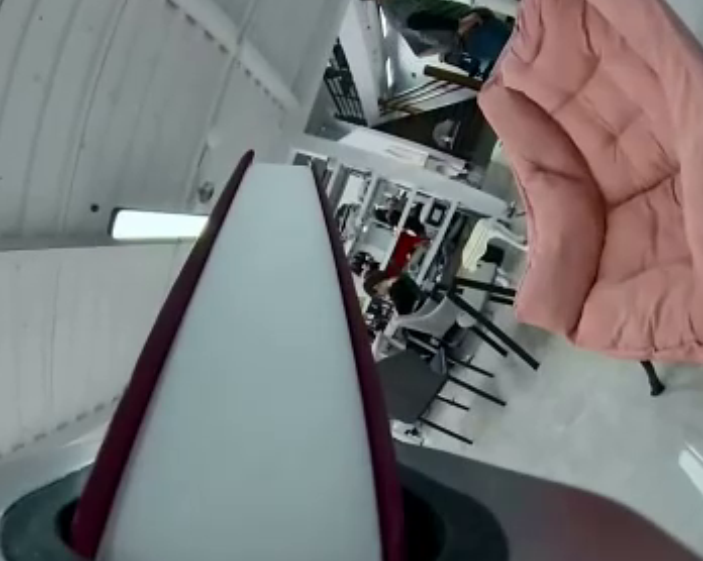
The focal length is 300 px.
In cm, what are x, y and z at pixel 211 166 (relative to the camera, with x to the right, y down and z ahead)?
(-132.8, -116.0, 267.7)

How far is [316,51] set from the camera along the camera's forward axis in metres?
3.505

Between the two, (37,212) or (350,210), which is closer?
(37,212)

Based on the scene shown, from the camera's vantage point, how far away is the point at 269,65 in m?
2.663

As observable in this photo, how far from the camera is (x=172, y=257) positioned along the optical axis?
2.568 m

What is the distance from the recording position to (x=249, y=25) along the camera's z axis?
229.9 cm

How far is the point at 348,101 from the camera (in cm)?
603.4

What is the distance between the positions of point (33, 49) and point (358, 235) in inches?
120.81

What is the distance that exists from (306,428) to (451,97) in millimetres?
6433

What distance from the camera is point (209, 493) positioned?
54 mm

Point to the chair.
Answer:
(645, 172)

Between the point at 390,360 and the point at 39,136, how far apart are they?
2.346 m

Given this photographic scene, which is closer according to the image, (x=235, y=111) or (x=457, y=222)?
(x=235, y=111)

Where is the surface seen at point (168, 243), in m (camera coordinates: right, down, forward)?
(-1.581, -0.344, 2.330)

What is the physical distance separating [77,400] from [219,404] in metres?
3.254

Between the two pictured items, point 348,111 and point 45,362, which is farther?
point 348,111

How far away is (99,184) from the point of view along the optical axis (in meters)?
1.532

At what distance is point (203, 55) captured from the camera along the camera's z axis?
1.955 metres
